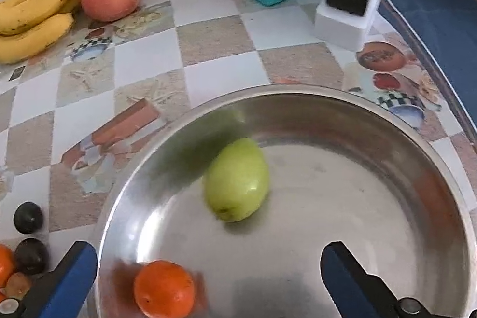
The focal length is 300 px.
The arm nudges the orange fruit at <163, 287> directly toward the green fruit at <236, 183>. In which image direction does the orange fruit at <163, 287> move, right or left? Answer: Right
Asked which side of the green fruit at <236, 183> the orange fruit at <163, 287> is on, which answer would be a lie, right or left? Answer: Right
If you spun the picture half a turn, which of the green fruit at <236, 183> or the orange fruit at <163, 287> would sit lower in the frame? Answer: The green fruit
